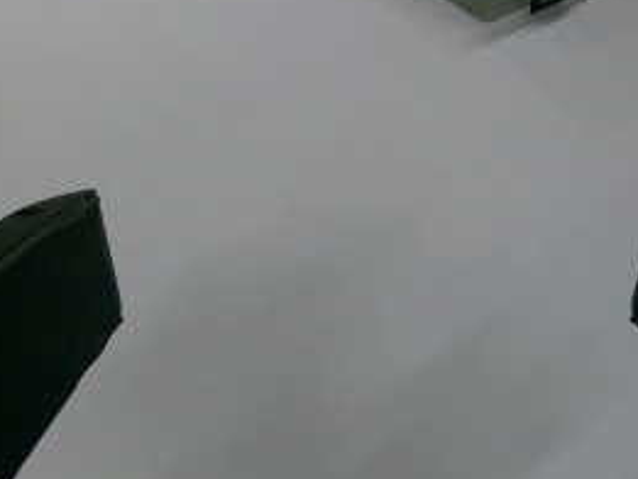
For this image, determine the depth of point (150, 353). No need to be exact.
19 centimetres
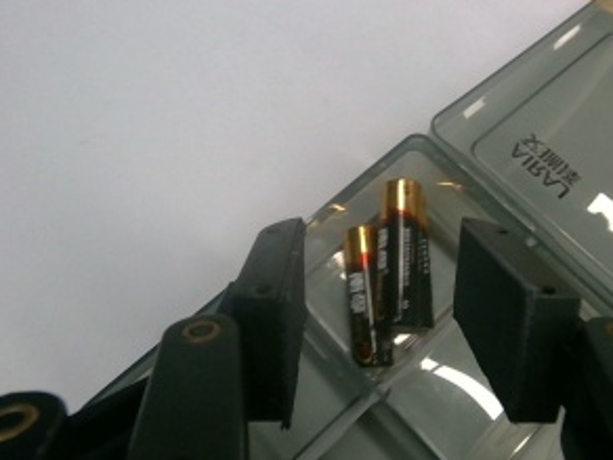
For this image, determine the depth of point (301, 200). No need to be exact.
19 centimetres
